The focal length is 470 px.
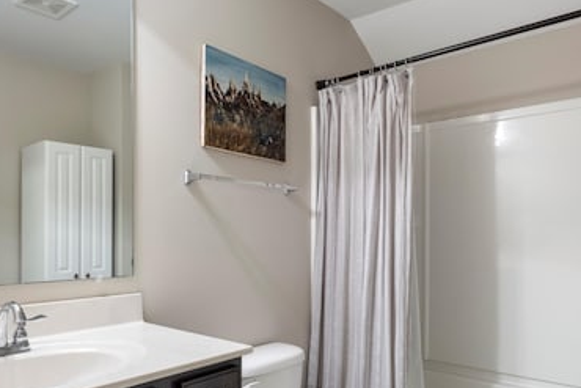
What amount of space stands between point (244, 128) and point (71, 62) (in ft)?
2.42

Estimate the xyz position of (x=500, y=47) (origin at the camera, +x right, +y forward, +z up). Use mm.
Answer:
(1123, 2639, 776)

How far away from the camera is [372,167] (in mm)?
2071

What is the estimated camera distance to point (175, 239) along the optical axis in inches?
66.6

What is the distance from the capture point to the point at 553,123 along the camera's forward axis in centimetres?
240

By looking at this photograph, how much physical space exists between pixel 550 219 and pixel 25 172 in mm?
2333

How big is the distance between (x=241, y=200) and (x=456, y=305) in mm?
1415

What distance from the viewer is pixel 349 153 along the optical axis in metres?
2.20

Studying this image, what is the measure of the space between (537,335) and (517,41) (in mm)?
1530

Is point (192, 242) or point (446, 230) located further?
point (446, 230)

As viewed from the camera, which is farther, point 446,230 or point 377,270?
point 446,230

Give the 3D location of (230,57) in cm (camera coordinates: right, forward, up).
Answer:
(-25, 196, 56)

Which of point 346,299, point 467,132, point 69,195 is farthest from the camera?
point 467,132

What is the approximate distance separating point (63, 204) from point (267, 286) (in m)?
0.98

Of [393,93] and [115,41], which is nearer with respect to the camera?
[115,41]

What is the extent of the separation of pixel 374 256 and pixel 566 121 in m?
1.20

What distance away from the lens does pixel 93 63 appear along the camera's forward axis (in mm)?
1506

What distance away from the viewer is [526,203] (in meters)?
2.46

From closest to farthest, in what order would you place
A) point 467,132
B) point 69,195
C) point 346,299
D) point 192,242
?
point 69,195
point 192,242
point 346,299
point 467,132

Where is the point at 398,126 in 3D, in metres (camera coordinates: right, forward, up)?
(0.45, 2.04, 0.28)

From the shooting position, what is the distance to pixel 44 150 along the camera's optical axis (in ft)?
4.48

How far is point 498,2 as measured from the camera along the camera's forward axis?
7.86ft

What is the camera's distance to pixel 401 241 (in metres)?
1.98
